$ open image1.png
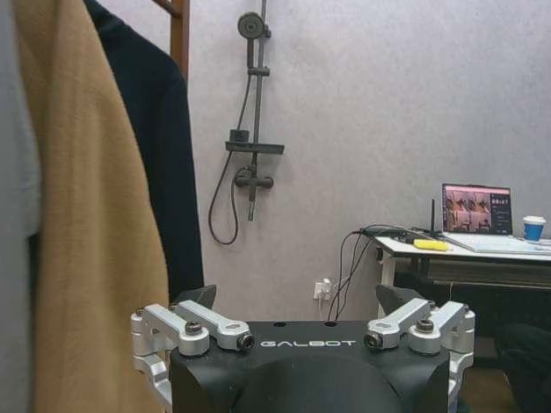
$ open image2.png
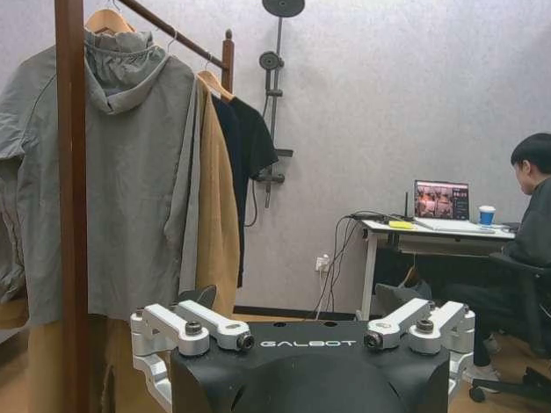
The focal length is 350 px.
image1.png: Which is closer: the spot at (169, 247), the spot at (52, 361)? the spot at (52, 361)
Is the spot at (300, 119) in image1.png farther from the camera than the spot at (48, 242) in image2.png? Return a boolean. true
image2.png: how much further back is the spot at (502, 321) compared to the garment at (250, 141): 1ft
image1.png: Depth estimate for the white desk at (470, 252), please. 4ft
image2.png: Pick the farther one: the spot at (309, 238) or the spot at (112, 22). the spot at (309, 238)
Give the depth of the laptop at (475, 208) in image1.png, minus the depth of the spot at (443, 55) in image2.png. -2ft
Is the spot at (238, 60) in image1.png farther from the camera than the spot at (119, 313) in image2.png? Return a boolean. true
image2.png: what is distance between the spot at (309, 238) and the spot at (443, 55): 5ft
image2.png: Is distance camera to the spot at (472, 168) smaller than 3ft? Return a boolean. false
